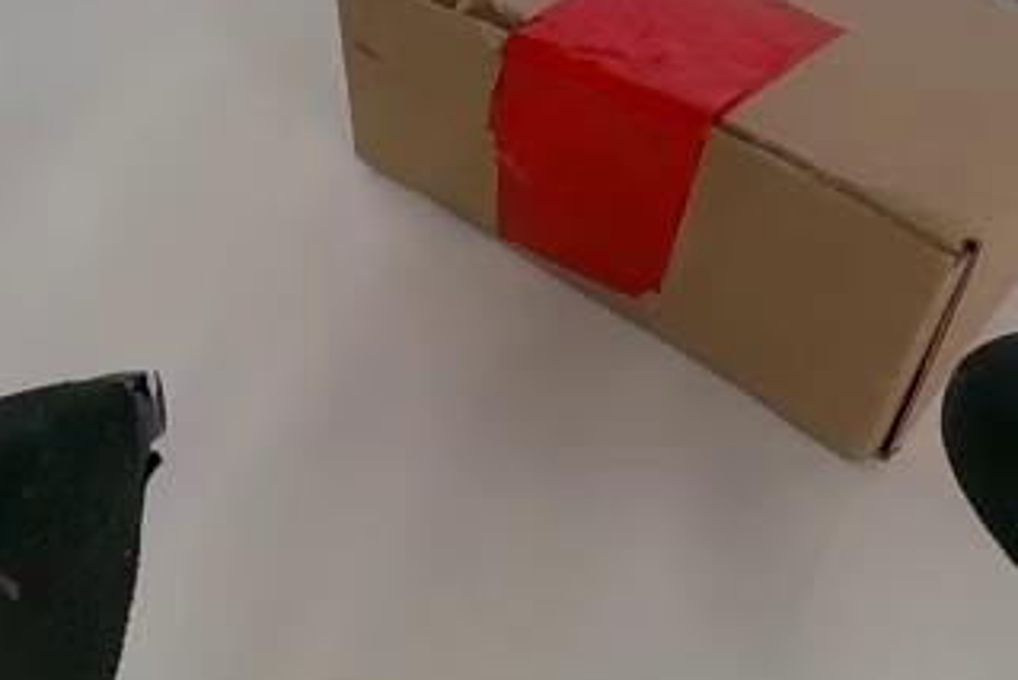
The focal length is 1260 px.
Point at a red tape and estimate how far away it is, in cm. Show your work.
Position in the image: (611, 90)
Edge pixels: (524, 27), (700, 154)
Size in the image = √((700 - 524)² + (154 - 27)²) = 217 px
Real size ≈ 4.3 cm
Distance from the camera = focal length · real size / size in the image = 1260 · 4.3 / 217 = 25.0 cm
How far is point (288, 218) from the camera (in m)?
0.284
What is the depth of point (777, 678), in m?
0.211
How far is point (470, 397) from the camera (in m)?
0.250
